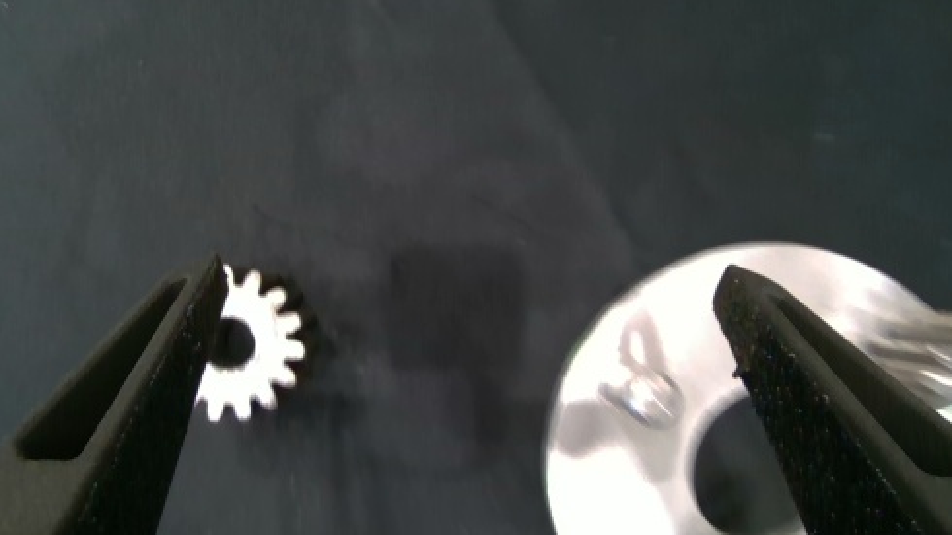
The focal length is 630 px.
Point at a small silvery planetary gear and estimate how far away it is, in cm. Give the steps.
Location: (236, 386)
Edges: (241, 419), (269, 290)
Size in the image = √((269 − 241)² + (419 − 290)²) = 132 px
Real size ≈ 3.8 cm
Depth = focal length × real size ÷ size in the image = 630 × 3.8 ÷ 132 = 18.1 cm
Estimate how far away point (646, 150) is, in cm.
19.9
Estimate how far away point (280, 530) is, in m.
0.199
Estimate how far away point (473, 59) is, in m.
0.196
